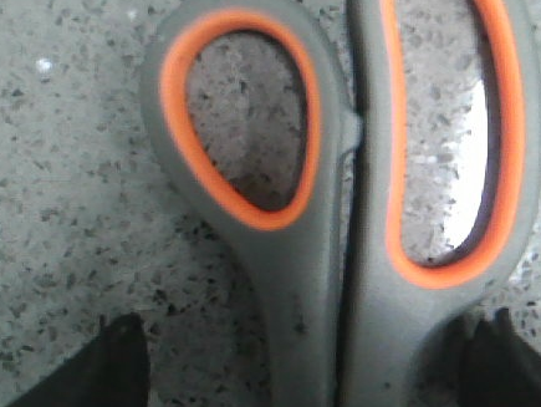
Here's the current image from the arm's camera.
How far away does the point at (473, 201) sit from the point where this was shot, in centimetres?
about 12.6 cm
Guess how far the point at (408, 203) is from the lens. Report lengths in centimetres.
about 12.7 cm
Estimate the camera's range to the point at (259, 88). Report lengths in centimetres.
about 13.0 cm
If I drew a straight line from the point at (259, 88) to the point at (473, 201), how long would it be, in centimetres?
about 5.1 cm
